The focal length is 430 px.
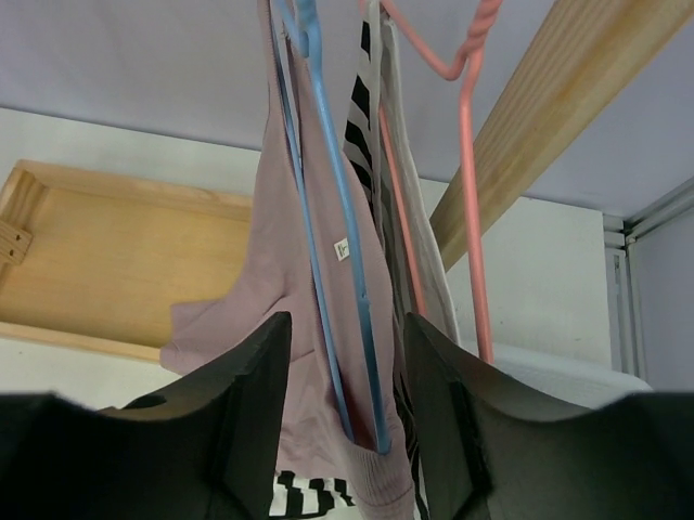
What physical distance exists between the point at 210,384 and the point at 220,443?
0.018 meters

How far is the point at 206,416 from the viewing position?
64 millimetres

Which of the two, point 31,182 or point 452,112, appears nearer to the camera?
point 452,112

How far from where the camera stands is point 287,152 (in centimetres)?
27.2

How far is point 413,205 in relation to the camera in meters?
0.233

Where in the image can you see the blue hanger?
[354, 237]

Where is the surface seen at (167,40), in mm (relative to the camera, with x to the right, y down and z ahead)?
(-217, -265, 496)

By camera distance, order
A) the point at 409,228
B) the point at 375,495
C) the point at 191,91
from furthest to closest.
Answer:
the point at 191,91 → the point at 409,228 → the point at 375,495

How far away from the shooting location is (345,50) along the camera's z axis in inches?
18.54

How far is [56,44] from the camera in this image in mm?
528

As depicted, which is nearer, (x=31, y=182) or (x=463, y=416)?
(x=463, y=416)

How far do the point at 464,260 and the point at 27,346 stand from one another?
60.4 cm

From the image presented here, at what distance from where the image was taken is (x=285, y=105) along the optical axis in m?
0.255

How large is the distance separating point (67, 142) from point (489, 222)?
2.284 ft

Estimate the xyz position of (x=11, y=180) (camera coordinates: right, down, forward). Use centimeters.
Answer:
(-46.2, -11.5, 57.1)

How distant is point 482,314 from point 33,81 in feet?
2.416

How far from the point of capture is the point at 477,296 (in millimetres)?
136

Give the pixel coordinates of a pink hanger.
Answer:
[468,196]

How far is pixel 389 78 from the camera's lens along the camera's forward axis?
25.0cm
